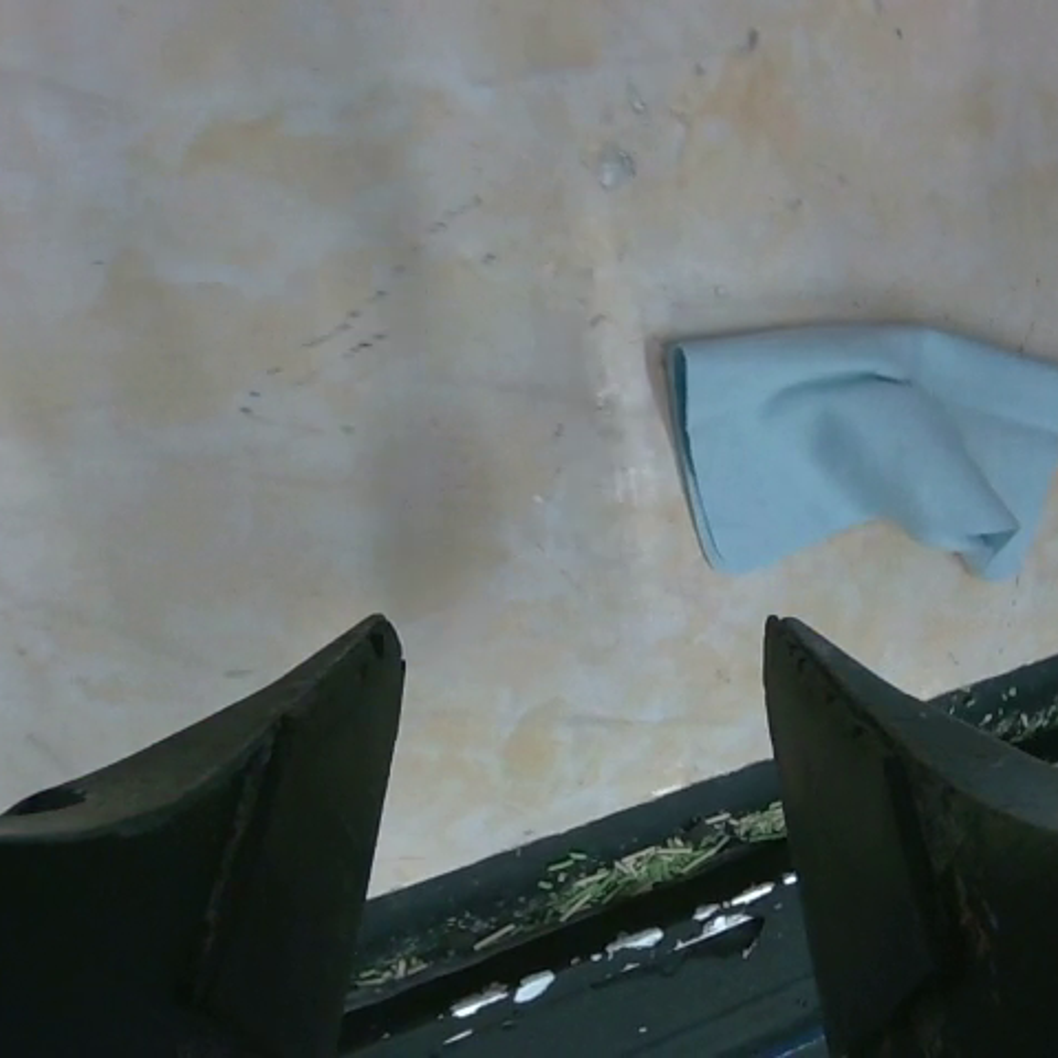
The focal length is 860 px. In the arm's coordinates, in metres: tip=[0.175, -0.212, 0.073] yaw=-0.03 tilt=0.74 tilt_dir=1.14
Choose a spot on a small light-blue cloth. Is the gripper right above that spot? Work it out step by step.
Small light-blue cloth: pixel (814, 430)
Where the gripper would land: (498, 562)
Offset right in the image ≈ 0.081 m
Offset up in the image ≈ 0.030 m
Image right, in the arm's axes = (cos(yaw), sin(yaw)) = (cos(-0.03), sin(-0.03)) = (1.000, -0.030)
Image up, in the arm's axes = (-sin(yaw), cos(yaw)) = (0.030, 1.000)
Move = offset right × image right + offset up × image up = 0.081 × (1.000, -0.030) + 0.030 × (0.030, 1.000) = (0.082, 0.028) m
Goal = tip + move = (0.175, -0.212) + (0.082, 0.028) = (0.257, -0.184) m
Length of the move = √(0.082² + 0.028²) = 0.087 m
Lined up (within 0.02 m)? 0.087 ≥ 0.02, so no
